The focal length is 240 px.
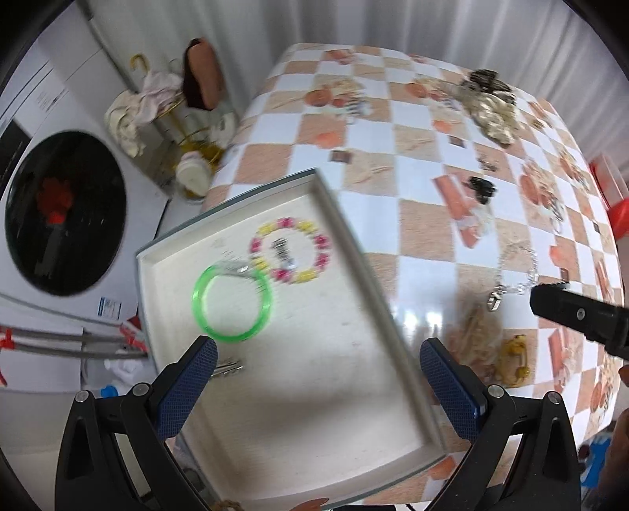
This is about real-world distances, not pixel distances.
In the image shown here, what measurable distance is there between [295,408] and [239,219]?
0.616 ft

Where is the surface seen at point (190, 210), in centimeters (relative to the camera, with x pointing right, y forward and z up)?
(-54.2, 91.8, 25.0)

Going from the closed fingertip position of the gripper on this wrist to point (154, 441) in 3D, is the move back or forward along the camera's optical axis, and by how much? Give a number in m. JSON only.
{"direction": "back", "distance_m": 0.089}

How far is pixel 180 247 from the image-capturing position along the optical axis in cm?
23.1

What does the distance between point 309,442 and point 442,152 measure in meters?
0.36

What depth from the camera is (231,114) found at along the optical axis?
0.75 m

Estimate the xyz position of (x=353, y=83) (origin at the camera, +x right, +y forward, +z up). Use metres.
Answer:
(0.059, 0.313, 0.308)

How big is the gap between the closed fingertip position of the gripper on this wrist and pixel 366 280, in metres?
0.09

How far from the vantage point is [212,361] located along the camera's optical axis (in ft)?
0.32

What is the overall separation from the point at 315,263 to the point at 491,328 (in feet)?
0.63

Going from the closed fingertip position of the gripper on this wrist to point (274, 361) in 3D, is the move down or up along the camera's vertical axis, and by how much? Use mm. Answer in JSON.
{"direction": "down", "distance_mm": 45}

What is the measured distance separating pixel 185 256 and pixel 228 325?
0.302 feet

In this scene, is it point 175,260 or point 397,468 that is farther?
point 175,260

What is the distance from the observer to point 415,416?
17.7 cm

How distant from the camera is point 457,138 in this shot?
26.9 centimetres

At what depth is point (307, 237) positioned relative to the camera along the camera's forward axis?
0.23 metres

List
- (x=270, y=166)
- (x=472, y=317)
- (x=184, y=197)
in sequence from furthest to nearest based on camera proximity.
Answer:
(x=184, y=197) → (x=270, y=166) → (x=472, y=317)

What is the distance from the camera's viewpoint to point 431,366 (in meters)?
0.09

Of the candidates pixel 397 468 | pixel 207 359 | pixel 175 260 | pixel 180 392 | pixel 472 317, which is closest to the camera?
pixel 180 392

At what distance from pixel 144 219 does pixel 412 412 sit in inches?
40.01

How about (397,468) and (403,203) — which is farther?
(403,203)

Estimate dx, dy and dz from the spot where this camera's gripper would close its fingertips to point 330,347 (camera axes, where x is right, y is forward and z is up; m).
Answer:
(0.011, 0.069, -0.032)

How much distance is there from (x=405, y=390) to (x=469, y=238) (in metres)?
0.17

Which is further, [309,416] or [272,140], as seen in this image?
[272,140]

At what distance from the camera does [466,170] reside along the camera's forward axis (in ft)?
0.83

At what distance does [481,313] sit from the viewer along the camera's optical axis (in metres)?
0.20

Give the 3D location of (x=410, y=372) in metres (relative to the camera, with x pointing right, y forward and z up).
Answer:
(0.077, 0.178, -0.085)
